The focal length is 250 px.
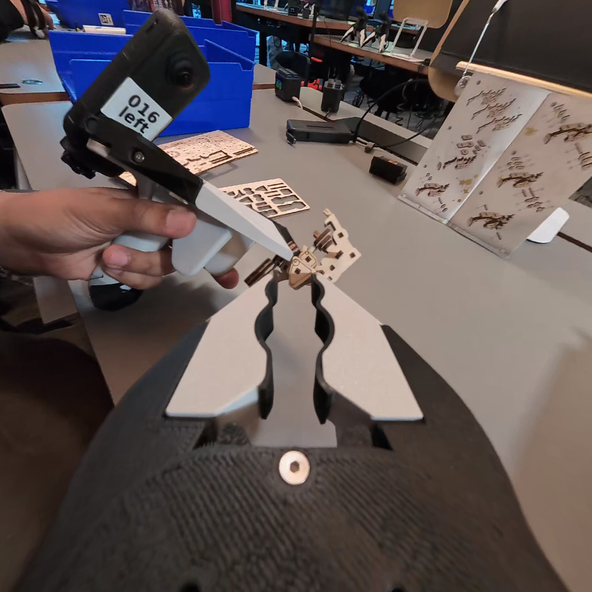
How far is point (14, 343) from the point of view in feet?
0.66

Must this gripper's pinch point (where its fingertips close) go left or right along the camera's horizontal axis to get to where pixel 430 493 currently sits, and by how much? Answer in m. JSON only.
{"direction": "right", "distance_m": 0.025}

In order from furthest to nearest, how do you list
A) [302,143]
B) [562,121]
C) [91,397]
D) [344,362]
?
[302,143], [562,121], [91,397], [344,362]

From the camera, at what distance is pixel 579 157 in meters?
0.27

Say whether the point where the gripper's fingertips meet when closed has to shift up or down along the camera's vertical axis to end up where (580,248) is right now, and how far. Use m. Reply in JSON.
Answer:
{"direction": "up", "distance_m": 0.055}

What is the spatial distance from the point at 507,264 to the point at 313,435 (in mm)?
333

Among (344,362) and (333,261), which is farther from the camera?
(333,261)

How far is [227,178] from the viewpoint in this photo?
380mm

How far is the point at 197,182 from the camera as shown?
14.1cm

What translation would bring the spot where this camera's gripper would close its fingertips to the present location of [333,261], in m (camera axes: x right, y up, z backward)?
(0.024, 0.008, -0.006)

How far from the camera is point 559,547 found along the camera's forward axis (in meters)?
0.15

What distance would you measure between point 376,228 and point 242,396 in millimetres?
327

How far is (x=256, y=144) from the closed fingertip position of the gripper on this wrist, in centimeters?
42.9

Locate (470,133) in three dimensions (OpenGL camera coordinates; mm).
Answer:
(230, 215, -328)

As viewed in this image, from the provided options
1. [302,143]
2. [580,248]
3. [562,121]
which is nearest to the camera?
[562,121]

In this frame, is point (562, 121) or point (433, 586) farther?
point (562, 121)

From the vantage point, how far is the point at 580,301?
0.964ft

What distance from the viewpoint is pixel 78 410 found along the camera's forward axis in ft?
0.56

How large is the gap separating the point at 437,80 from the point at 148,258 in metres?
0.46

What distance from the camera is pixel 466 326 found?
0.823 ft

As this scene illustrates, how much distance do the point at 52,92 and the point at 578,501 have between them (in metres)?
0.93

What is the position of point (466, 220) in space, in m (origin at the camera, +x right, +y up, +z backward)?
(0.239, 0.105, -0.349)

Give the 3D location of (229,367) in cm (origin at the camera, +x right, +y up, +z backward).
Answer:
(-2.0, -2.2, -7.6)

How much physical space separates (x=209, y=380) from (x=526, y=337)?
31.3 centimetres

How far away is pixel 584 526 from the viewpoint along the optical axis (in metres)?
0.16

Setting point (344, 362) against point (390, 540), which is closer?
point (390, 540)

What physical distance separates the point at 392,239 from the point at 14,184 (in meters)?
1.04
